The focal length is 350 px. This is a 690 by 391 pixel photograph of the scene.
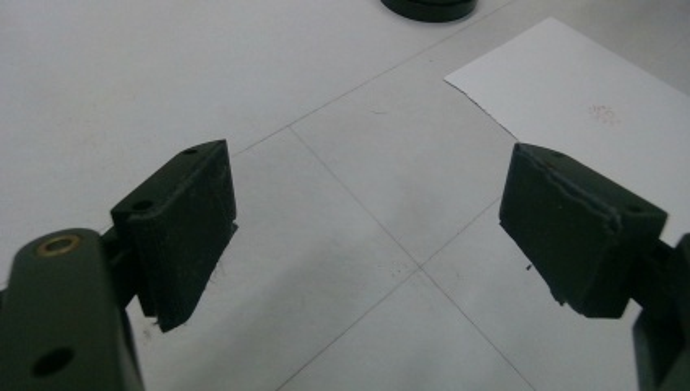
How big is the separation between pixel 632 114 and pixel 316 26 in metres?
0.185

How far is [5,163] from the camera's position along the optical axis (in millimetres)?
156

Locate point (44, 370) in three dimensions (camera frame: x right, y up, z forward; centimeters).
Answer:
(-3.9, -2.3, 4.5)

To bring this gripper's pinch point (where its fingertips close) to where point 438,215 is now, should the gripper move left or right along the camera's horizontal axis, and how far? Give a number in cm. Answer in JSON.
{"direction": "right", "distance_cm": 3.6}

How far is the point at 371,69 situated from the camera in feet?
0.655

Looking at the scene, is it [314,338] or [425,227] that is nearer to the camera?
[314,338]

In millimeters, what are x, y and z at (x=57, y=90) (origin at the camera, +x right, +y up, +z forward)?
(-148, 54, 180)

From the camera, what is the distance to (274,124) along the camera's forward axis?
176mm

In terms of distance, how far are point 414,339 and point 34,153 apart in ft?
0.603

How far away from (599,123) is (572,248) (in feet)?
0.490

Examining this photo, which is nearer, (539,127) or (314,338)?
(314,338)

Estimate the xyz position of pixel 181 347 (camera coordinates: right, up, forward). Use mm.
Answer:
(-57, -53, 122)

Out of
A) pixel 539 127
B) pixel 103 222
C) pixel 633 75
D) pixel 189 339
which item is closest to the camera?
pixel 189 339

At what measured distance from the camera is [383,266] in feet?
0.461

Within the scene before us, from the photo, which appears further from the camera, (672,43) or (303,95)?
(672,43)

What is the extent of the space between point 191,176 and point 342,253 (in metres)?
0.076

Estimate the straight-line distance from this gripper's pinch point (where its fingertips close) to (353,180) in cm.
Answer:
5.3

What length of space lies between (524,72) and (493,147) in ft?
0.209

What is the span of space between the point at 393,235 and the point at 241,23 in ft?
0.533

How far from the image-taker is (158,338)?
4.84 inches

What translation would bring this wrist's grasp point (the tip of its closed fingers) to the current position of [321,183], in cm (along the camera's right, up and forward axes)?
(-1.5, 0.1, 5.2)

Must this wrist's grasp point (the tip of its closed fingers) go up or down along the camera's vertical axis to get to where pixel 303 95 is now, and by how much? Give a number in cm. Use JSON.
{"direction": "up", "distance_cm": 4.8}

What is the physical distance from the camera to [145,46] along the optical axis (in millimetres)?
201

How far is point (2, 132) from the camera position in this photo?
0.165 m

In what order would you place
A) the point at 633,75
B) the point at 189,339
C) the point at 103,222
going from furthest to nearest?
the point at 633,75
the point at 103,222
the point at 189,339

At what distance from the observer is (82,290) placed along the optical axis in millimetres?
55

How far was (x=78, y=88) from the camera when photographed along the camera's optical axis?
182mm
